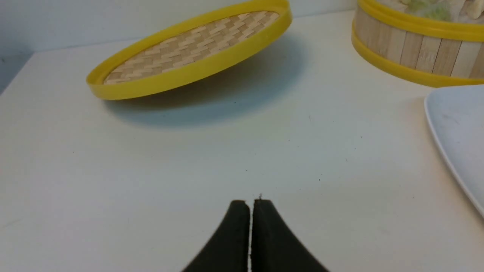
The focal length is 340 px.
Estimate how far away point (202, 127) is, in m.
0.371
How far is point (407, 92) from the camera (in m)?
0.382
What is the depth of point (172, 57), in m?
0.478
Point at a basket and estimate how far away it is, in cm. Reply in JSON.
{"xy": [412, 48], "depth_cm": 37.6}
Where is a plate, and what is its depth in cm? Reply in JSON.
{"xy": [459, 136], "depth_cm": 31.6}
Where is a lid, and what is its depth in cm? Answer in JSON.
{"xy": [191, 48], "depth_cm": 48.6}
